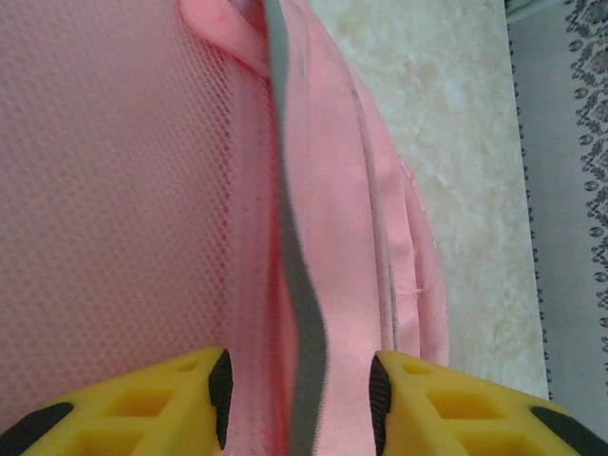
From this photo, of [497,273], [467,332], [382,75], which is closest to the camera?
[382,75]

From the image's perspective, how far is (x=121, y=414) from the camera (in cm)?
6.8

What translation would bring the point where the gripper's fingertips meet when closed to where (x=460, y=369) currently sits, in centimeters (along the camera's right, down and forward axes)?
(15.1, 9.5, 25.3)

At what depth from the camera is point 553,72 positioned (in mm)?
491

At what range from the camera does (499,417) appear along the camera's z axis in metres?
0.06

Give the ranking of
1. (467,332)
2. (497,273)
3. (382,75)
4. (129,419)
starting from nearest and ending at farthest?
(129,419) → (382,75) → (467,332) → (497,273)

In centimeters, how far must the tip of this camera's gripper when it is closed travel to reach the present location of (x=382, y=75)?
27.1

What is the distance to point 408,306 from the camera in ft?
0.58

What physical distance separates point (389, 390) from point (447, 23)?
39.9 cm

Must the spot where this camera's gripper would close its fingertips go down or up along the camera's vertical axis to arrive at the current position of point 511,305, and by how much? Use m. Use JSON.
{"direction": "down", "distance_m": 0.049}

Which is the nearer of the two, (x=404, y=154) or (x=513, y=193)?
(x=404, y=154)

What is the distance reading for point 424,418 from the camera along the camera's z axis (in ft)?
0.20

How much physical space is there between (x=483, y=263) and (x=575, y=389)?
0.30m

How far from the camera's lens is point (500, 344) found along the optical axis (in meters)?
0.40

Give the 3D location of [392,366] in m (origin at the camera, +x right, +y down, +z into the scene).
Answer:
(0.020, 0.029, 0.080)

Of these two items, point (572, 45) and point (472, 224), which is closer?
point (472, 224)

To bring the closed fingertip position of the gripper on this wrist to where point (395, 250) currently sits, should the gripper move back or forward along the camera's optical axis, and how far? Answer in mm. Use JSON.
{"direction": "forward", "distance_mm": 80}

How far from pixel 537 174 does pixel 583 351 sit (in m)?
0.25

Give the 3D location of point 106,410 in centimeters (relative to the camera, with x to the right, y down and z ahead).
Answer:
(-3.3, 3.1, 6.4)

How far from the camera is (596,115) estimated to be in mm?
463

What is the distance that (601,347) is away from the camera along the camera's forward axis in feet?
1.60

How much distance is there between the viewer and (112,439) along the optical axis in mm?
60

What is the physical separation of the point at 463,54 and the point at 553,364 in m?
0.45

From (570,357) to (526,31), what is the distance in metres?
0.46

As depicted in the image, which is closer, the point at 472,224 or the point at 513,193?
the point at 472,224

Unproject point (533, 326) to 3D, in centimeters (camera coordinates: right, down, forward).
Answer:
(28.5, 11.5, 44.8)

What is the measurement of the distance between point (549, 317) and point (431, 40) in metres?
0.42
